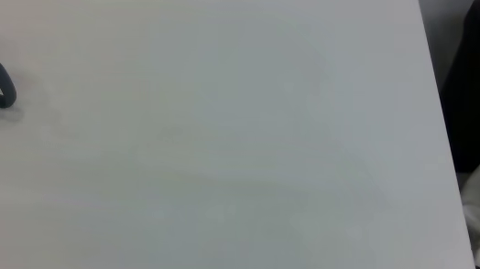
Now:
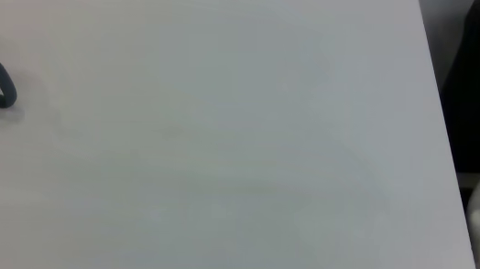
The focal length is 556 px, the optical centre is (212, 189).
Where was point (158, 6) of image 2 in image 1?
[157, 7]
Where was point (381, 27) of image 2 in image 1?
[380, 28]
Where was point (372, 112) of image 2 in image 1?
[371, 113]
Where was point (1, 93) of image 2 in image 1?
[0, 93]
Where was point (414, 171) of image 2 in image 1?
[413, 172]
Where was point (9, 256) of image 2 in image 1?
[8, 256]
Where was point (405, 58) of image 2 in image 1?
[404, 58]
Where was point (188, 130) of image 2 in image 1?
[187, 130]
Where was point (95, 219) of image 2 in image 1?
[94, 219]
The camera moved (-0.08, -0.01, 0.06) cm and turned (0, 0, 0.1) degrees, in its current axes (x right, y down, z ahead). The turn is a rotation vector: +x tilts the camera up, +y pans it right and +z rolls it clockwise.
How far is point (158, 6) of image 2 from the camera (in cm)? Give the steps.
Same point in image 1: (157, 7)
Lens distortion: small
Without the rotation = (157, 7) rotated by (0, 0, -0.1) degrees = (157, 7)
Parallax in x = 157 - 158 = -1 px, too small to triangulate
Estimated depth ≈ 68.4 cm
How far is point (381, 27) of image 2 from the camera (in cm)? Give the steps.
Same point in image 1: (380, 28)
Lens distortion: small
Without the rotation = (380, 28) rotated by (0, 0, -0.1) degrees = (380, 28)
Parallax in x = 380 - 381 = -1 px, too small to triangulate
Estimated depth ≈ 70.0 cm
